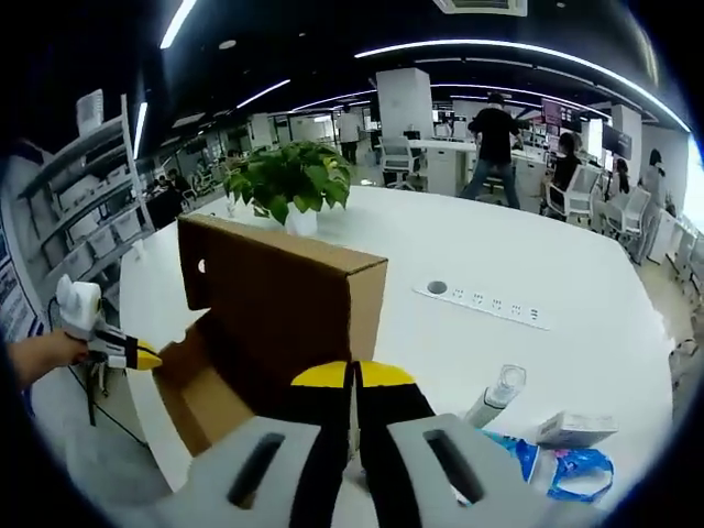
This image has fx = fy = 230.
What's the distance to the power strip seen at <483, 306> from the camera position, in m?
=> ~0.379 m
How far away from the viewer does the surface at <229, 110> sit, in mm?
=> ~4716 mm
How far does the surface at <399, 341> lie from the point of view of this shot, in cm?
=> ~34.9 cm
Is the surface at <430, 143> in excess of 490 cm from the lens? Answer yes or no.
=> No
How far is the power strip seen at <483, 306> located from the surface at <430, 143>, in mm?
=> ~3155 mm
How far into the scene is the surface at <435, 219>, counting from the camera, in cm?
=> ~71.3 cm
